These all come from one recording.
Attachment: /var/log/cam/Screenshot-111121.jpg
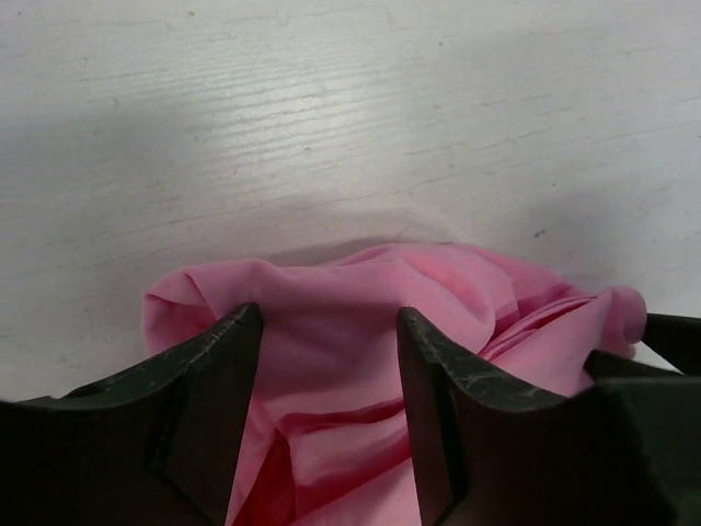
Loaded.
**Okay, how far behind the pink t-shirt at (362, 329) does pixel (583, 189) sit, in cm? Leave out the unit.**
8.0

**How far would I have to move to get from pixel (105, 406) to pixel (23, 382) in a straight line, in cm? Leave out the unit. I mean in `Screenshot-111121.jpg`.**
14.6

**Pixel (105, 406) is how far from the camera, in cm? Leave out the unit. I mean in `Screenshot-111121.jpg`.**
6.0

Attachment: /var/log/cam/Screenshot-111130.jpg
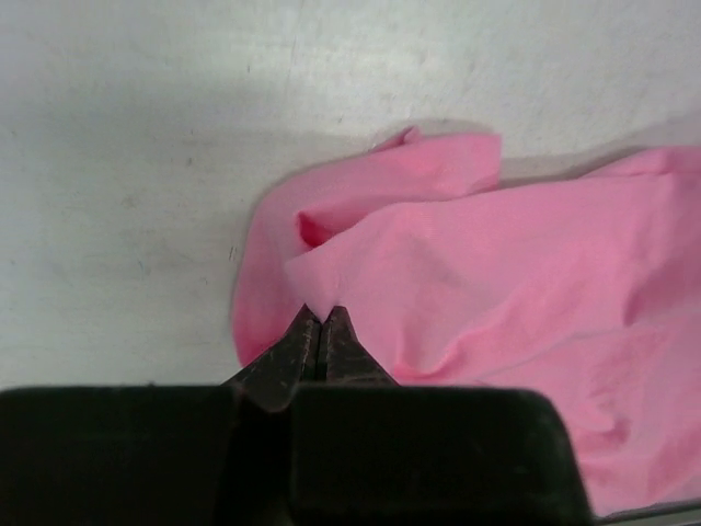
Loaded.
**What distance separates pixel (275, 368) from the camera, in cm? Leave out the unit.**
8.9

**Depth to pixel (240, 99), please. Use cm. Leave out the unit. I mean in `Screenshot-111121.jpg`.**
17.0

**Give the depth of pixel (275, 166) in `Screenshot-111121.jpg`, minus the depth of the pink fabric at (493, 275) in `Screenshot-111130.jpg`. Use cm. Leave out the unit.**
-2.9

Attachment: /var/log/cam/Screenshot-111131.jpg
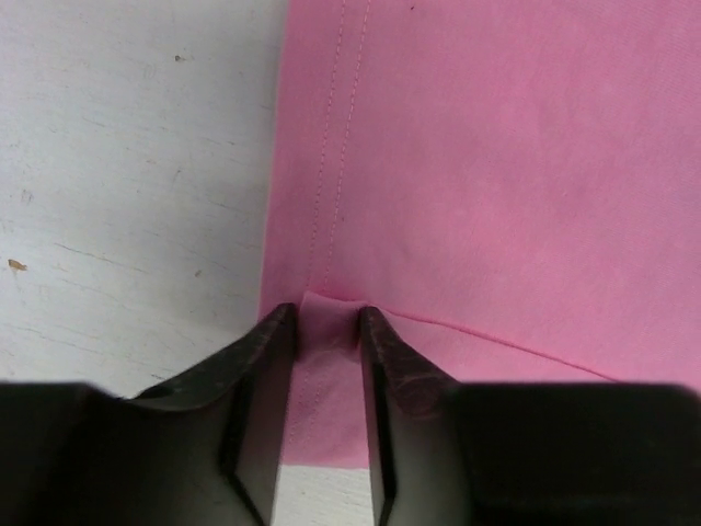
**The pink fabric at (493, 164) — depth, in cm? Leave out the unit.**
12.9

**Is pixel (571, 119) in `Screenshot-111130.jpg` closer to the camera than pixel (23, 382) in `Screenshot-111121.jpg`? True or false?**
False

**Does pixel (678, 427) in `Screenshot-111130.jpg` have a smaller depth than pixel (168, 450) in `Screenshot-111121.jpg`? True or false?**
False

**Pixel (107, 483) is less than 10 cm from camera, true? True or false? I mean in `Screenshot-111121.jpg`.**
True

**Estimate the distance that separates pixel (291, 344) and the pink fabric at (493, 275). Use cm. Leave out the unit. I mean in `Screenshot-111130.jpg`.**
13.7

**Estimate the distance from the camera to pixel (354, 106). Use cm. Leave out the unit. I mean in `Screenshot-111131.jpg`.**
12.6

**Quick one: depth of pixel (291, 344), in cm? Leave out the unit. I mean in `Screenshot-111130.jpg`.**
10.5

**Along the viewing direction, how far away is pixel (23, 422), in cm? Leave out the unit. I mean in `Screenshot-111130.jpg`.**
3.3

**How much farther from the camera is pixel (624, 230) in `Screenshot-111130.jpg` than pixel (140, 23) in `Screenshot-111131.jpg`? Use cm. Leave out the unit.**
10.1

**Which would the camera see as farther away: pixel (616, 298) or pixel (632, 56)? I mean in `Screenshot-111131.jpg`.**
pixel (616, 298)

